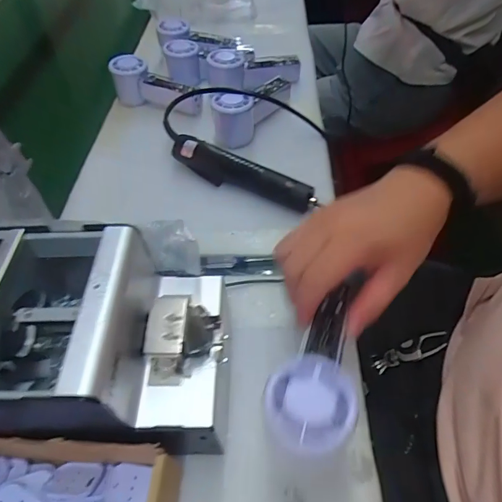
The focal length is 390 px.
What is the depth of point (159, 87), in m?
0.588
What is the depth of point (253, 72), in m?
0.608
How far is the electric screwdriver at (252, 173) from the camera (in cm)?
49.5
